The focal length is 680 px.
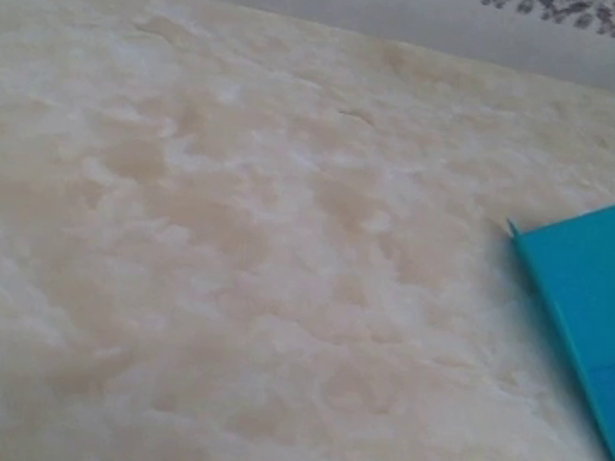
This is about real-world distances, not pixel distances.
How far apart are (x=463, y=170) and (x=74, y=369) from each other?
0.318 m

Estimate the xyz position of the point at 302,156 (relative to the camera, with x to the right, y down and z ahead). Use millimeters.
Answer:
(-4, -48, 455)

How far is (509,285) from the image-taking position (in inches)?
17.20

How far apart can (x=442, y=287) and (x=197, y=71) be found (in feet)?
0.737

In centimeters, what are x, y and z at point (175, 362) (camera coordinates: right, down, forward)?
(-6.4, 6.4, 31.8)

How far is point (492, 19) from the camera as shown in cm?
63.0

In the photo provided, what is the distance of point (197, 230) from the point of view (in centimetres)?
38.0

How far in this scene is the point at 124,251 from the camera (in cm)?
35.3

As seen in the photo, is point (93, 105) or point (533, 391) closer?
point (533, 391)

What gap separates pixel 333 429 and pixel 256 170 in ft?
0.583

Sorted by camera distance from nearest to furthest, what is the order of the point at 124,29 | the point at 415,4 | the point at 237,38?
the point at 124,29 < the point at 237,38 < the point at 415,4

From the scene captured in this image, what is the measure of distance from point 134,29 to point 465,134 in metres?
0.257

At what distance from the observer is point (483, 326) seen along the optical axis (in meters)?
0.405

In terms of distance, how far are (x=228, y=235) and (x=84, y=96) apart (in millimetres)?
135

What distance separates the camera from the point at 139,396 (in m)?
0.299

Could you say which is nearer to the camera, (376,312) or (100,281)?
(100,281)

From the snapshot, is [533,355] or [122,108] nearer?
[533,355]

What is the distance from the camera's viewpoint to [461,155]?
1.696 ft

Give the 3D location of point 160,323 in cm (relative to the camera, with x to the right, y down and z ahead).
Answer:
(-7.4, 4.6, 33.0)

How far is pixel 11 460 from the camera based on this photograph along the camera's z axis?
26.0 cm

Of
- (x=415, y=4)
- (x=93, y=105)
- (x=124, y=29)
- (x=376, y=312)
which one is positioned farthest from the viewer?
(x=415, y=4)

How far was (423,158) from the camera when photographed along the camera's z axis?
498 mm

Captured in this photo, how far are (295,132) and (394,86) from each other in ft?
0.392
